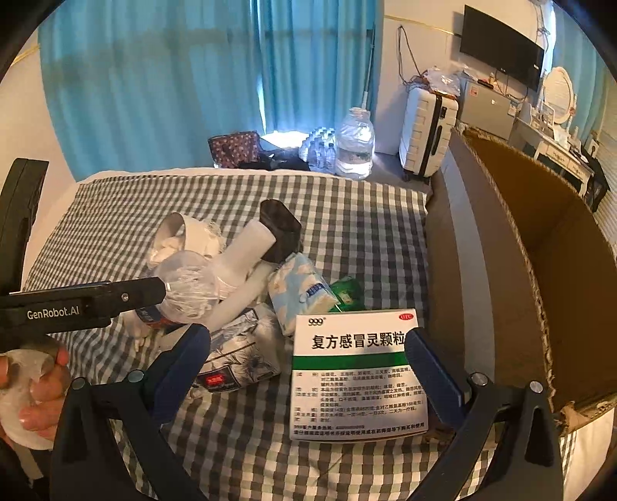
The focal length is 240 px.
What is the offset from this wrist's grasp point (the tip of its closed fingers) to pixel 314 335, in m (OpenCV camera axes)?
(0.002, 0.007, 0.000)

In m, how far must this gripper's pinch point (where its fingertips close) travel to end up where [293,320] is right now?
0.057

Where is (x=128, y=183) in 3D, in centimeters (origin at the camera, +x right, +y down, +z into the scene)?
(-38.8, -16.0, 38.4)

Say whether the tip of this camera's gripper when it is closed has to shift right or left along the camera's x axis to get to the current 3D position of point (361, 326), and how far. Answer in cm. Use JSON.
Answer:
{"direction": "right", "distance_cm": 2.9}

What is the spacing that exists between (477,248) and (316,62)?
6.231 feet

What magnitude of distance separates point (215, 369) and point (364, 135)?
1347 mm

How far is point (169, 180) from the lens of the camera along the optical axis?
372 millimetres

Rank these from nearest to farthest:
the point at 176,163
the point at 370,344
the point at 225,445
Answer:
the point at 370,344 < the point at 225,445 < the point at 176,163

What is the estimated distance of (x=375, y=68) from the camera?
126.4 centimetres

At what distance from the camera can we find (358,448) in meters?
0.151

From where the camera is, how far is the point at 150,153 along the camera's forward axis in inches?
31.68

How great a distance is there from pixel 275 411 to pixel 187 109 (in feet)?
4.466

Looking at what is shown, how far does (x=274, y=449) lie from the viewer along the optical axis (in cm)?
14.9

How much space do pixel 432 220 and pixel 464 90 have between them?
4.591ft

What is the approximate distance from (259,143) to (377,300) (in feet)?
5.283

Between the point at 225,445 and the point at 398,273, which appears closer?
the point at 225,445

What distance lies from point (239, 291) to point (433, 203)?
23.3 centimetres

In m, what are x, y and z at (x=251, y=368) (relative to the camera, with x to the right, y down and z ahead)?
(-0.049, 0.093, 0.181)

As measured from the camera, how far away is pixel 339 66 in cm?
133.3

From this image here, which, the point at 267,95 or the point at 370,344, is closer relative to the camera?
the point at 370,344

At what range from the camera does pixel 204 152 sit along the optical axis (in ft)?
4.097

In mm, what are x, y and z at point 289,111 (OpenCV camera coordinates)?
(-166, -1219, 1704)

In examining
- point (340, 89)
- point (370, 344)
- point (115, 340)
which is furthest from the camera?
point (340, 89)

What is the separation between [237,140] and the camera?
141.2cm

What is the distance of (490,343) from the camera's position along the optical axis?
0.098m

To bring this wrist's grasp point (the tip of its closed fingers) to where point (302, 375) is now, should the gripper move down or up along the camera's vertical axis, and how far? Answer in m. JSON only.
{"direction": "down", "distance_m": 0.027}
